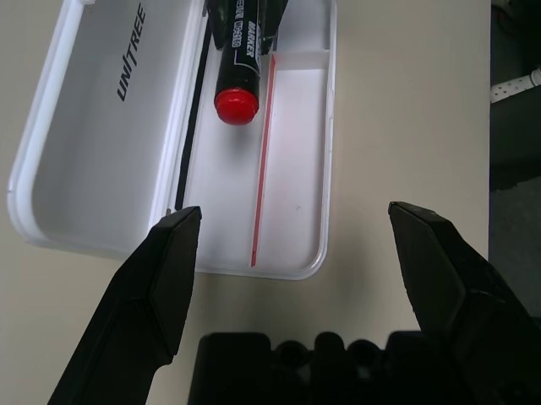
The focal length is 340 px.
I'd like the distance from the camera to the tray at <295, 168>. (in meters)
About 0.199 meters
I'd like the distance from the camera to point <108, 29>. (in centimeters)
About 14.6 centimeters
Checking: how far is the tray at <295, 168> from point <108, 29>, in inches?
About 4.5 inches
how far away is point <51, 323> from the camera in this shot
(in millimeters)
About 189 millimeters
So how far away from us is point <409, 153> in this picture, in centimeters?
About 19.7 centimeters
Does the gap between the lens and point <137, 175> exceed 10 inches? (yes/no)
No
